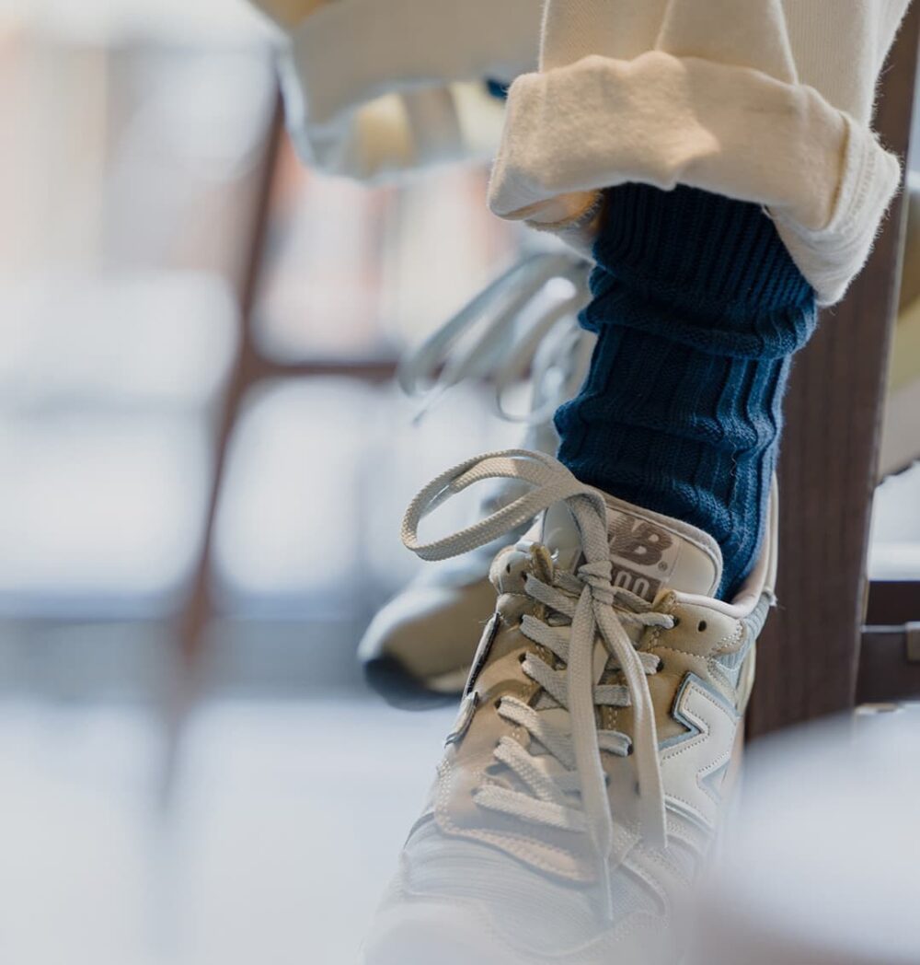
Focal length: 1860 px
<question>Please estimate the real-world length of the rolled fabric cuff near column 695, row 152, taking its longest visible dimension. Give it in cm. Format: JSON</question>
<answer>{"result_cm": 14.2}</answer>
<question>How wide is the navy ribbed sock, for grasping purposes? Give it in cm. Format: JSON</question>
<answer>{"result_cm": 7.9}</answer>
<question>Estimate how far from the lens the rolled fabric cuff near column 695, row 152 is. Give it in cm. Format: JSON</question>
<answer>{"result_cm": 65.8}</answer>
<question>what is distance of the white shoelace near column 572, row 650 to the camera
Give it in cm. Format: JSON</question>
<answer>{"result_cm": 71.4}</answer>
